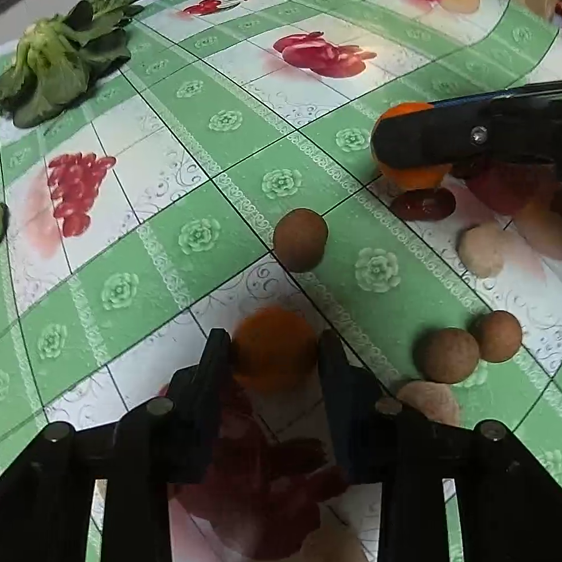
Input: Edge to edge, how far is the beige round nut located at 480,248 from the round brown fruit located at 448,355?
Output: 1.3 inches.
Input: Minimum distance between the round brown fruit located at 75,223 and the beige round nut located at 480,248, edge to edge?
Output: 7.6 inches.
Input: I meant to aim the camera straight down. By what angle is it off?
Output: 26°.
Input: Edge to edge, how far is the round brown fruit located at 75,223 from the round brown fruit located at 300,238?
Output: 4.5 inches.
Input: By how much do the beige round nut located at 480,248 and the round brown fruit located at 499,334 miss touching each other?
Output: 0.9 inches.
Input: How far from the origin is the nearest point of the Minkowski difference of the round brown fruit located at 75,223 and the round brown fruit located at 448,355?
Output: 7.1 inches.
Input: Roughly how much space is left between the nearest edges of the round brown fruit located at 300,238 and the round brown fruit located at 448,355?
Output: 2.1 inches.
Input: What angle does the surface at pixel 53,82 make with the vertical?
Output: 50°.
